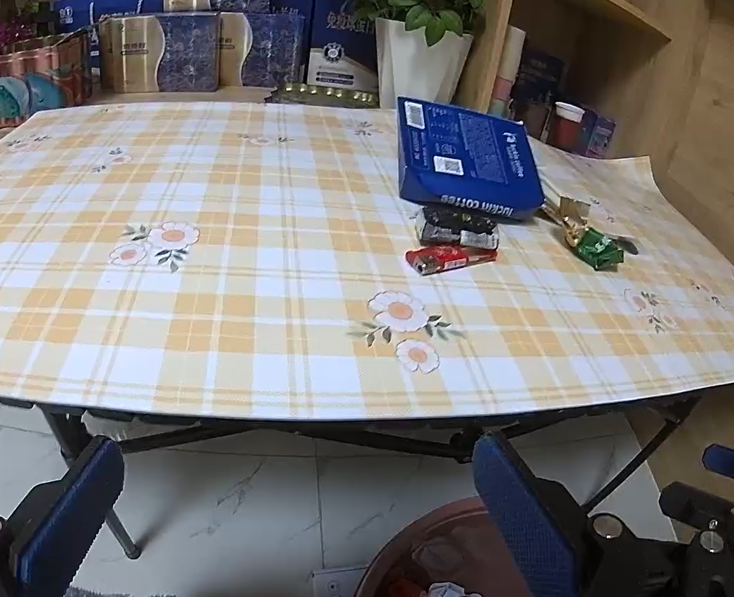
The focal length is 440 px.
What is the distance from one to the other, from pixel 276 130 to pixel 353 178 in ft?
0.513

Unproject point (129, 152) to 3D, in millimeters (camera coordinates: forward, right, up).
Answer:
(405, -253, 163)

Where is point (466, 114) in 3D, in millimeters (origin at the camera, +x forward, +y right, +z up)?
(442, 115, 200)

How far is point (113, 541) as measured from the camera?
0.505 metres

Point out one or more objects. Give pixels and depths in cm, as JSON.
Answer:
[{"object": "blue box", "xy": [468, 160], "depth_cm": 40.9}, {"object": "checked table", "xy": [228, 294], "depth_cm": 25.9}, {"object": "green wrapper", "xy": [598, 249], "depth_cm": 39.7}, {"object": "dark wrapper", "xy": [457, 227], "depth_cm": 34.4}]

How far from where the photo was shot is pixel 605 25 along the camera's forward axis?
810 mm

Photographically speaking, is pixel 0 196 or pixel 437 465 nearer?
pixel 0 196

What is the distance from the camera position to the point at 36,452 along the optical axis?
1.863 ft

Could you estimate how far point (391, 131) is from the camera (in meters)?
0.590

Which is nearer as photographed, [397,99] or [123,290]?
[123,290]

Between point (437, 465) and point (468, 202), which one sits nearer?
point (468, 202)

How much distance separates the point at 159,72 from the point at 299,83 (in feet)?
0.957

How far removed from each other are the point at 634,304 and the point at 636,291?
30 mm

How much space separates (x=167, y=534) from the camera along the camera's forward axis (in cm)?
54.5

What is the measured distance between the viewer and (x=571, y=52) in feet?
3.126

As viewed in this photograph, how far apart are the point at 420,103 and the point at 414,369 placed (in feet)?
1.025

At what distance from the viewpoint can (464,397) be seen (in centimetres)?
23.6

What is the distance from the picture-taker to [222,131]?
0.484 metres
